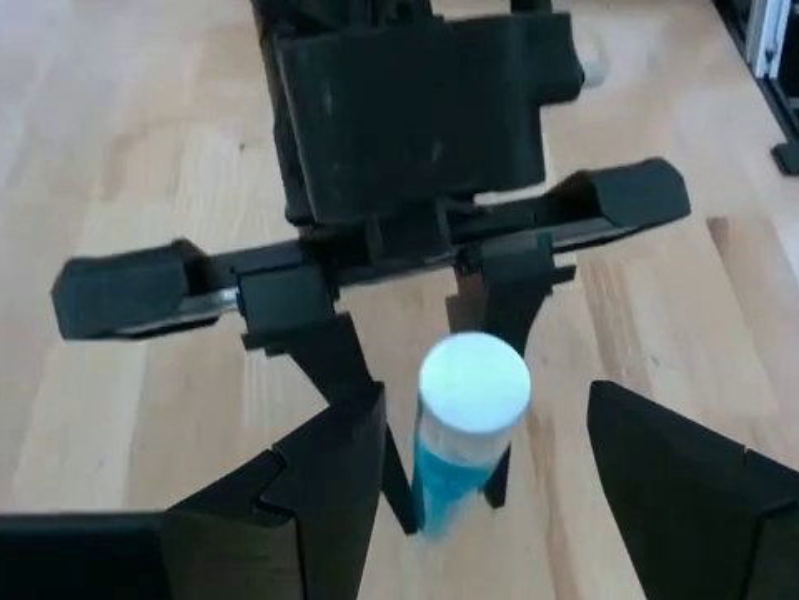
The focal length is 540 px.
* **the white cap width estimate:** 2 cm
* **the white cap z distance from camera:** 11 cm
